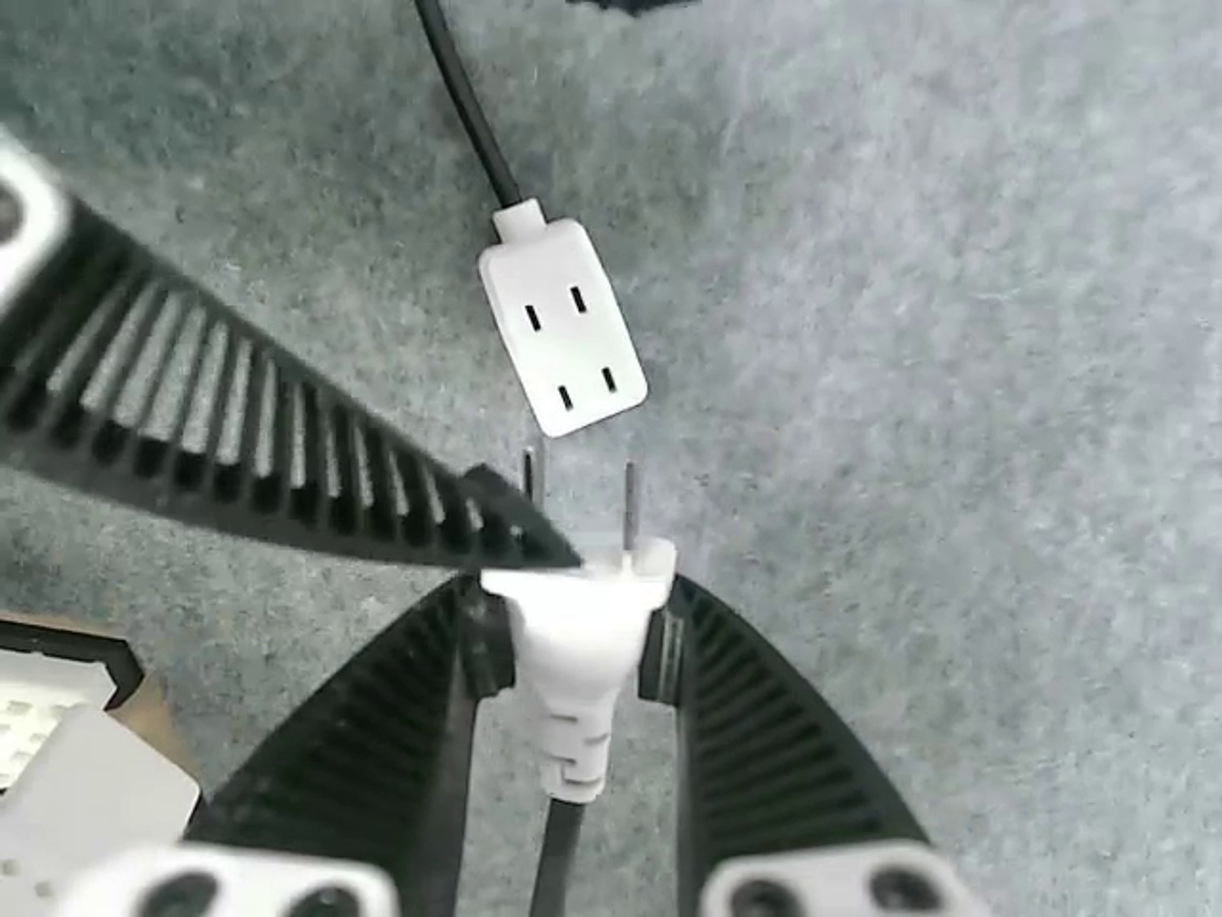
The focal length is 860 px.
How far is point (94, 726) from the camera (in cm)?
21.2
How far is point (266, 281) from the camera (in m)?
0.219
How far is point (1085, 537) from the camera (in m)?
0.277
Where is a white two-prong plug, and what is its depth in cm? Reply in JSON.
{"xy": [568, 661], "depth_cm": 11.4}
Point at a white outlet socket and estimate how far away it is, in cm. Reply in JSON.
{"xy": [560, 333], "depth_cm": 21.4}
